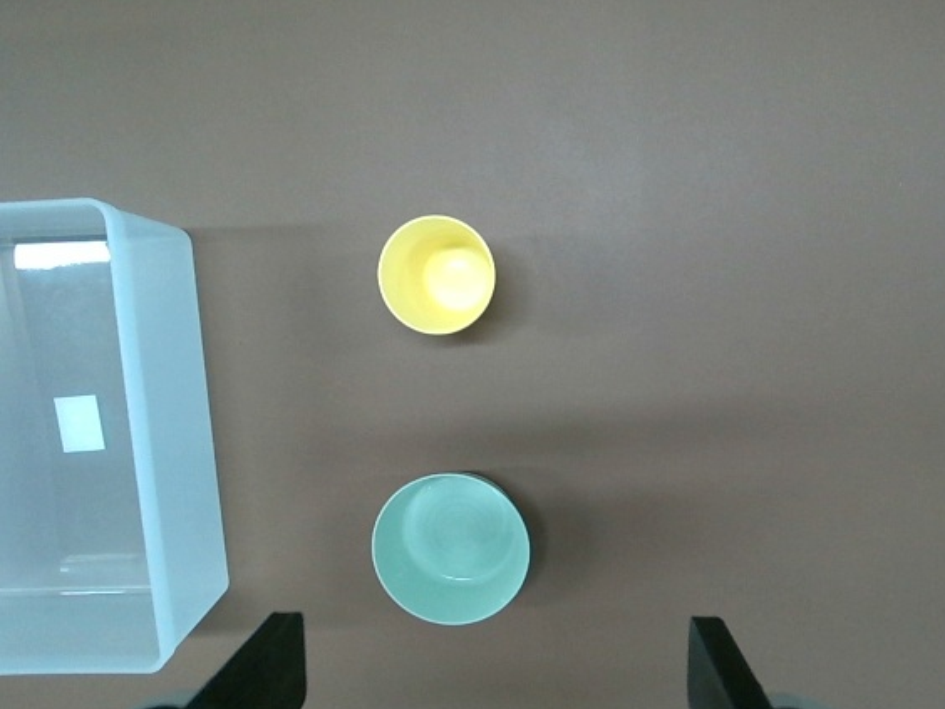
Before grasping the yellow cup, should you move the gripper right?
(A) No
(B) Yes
(A)
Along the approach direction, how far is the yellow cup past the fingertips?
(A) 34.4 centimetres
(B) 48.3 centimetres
(A)
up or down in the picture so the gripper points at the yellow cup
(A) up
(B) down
(A)
